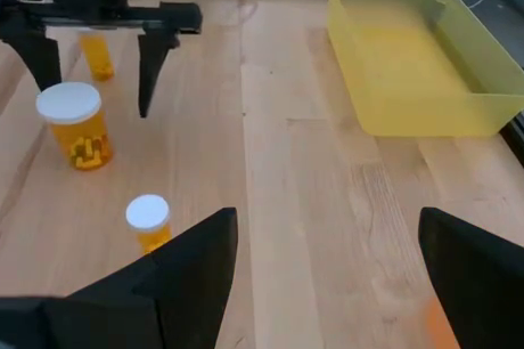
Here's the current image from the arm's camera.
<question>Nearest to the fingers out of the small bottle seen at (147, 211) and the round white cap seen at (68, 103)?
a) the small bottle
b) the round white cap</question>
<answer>a) the small bottle</answer>
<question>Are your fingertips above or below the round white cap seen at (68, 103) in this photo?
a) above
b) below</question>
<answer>b) below</answer>
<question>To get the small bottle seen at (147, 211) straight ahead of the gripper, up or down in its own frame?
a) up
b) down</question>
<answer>b) down</answer>
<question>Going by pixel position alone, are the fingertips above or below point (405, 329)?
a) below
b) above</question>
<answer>b) above</answer>
